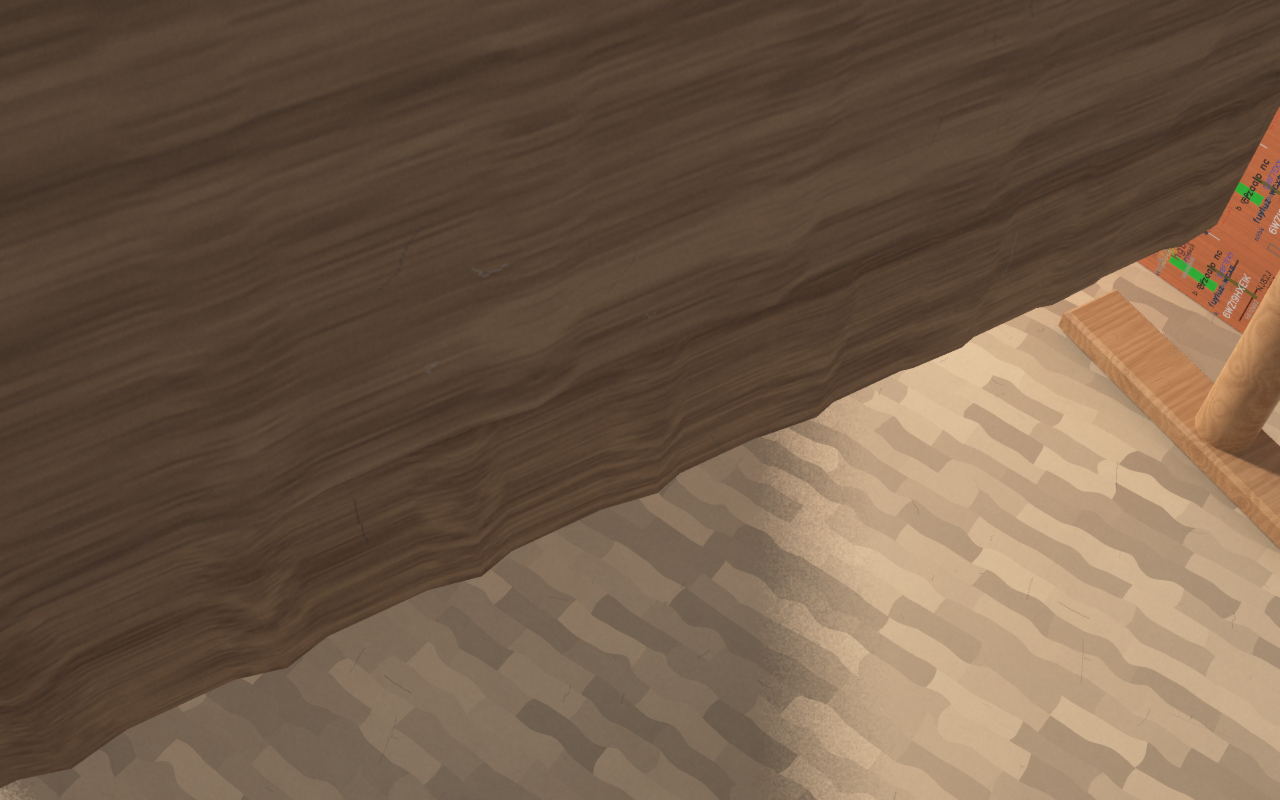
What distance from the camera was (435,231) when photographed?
0.23 metres

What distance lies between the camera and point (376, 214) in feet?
0.71

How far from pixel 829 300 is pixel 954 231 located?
4.1 cm

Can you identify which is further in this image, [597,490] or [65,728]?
[597,490]

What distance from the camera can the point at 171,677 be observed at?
341 mm

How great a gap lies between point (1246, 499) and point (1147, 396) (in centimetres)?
5.7

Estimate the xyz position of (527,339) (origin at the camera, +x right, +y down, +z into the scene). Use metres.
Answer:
(-0.020, -0.011, 0.256)

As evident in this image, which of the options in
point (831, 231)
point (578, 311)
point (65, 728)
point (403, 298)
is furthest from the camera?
point (65, 728)

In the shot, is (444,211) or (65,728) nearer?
(444,211)

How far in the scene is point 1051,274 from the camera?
0.43 meters

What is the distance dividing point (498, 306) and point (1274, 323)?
0.37 meters

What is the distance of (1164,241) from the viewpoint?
1.511 feet

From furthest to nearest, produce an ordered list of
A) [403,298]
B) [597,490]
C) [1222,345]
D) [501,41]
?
1. [1222,345]
2. [597,490]
3. [403,298]
4. [501,41]

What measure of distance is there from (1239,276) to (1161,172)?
0.21 m

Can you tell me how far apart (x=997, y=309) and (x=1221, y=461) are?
18.5 centimetres

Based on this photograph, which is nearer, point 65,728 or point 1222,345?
point 65,728

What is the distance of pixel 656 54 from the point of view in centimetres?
22.4

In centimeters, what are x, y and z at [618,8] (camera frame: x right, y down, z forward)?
(-0.3, -5.9, 21.3)

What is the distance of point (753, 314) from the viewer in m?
0.36

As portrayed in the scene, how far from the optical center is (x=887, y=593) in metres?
0.53

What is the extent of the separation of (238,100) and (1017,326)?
0.48 meters

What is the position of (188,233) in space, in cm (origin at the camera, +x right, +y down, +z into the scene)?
(-6.3, -2.3, 19.9)

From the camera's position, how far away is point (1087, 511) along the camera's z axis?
1.833ft
